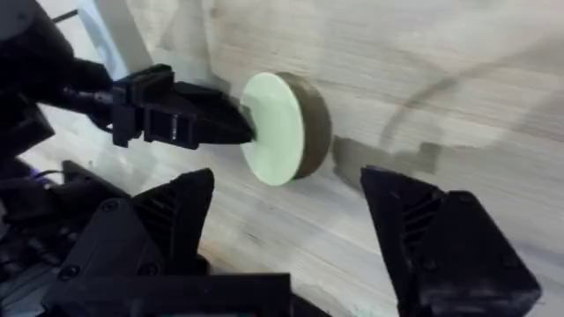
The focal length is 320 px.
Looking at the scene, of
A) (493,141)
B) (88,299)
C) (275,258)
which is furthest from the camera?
(275,258)

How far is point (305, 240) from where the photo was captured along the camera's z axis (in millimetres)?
359

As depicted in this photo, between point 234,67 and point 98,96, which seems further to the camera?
point 234,67

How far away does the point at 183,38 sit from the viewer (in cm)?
39.6

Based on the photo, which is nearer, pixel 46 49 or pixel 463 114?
pixel 463 114

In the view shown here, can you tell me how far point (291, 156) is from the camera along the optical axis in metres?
0.31

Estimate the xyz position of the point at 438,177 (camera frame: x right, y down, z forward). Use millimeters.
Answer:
(129, 20, 273)

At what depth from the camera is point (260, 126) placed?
1.122 feet

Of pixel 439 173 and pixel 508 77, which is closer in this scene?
pixel 508 77

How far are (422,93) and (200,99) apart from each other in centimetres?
22.5

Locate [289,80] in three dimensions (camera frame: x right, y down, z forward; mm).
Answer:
(4, -72, 315)

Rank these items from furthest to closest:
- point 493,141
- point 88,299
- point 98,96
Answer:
point 98,96 → point 493,141 → point 88,299

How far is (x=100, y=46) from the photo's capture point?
297 millimetres

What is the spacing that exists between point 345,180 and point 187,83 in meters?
0.21

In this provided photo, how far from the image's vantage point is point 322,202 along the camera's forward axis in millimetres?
337

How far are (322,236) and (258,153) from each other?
11.2 centimetres

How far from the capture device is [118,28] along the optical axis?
0.30 metres

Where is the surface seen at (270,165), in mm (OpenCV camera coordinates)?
(-16, 12, 337)

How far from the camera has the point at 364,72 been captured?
29.0cm

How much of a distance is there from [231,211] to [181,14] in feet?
0.82

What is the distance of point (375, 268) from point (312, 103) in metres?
0.17

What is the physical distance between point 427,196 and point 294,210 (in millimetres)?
218

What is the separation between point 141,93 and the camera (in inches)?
11.47
